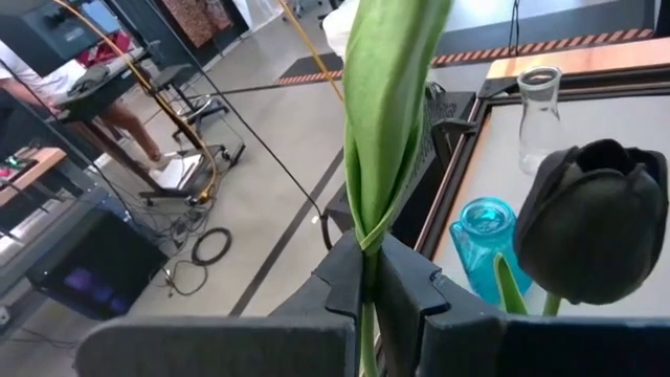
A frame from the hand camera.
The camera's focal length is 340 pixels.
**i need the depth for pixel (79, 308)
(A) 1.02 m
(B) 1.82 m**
(B) 1.82 m

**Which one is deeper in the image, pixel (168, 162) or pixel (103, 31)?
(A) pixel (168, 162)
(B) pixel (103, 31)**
(A) pixel (168, 162)

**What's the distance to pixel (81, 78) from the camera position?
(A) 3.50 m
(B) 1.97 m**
(B) 1.97 m

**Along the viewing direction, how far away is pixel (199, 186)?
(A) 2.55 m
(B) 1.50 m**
(A) 2.55 m

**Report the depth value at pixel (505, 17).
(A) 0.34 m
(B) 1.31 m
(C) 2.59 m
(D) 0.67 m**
(C) 2.59 m

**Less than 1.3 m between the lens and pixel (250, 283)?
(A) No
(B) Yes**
(A) No

